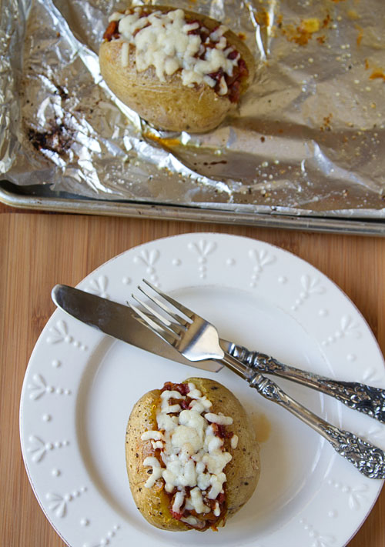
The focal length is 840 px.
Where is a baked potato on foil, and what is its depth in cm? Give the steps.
Location: (175, 67)
Endpoints: (104, 41), (244, 91)
Apparent size = √((244 − 104)² + (91 − 41)²) = 149 px
Real size ≈ 11.3 cm
Depth = focal length × real size / apparent size = 840 × 11.3 / 149 = 63.7 cm
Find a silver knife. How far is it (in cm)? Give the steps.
Location: (118, 323)
Endpoints: (52, 289), (217, 371)
Apparent size = √((217 − 52)² + (371 − 289)²) = 184 px
Real size ≈ 13.4 cm
Depth = focal length × real size / apparent size = 840 × 13.4 / 184 = 61.2 cm
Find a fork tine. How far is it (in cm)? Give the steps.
Location: (171, 301)
Endpoints: (142, 280), (192, 317)
Apparent size = √((192 − 142)² + (317 − 280)²) = 62 px
Real size ≈ 4.5 cm
Depth = focal length × real size / apparent size = 840 × 4.5 / 62 = 61.0 cm
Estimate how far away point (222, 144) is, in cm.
67.9
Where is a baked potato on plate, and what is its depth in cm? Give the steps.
Location: (190, 455)
Endpoints: (190, 378), (192, 528)
Apparent size = √((192 − 190)² + (528 − 378)²) = 150 px
Real size ≈ 9.9 cm
Depth = focal length × real size / apparent size = 840 × 9.9 / 150 = 55.4 cm
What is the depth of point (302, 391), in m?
0.619
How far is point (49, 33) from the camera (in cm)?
68.6
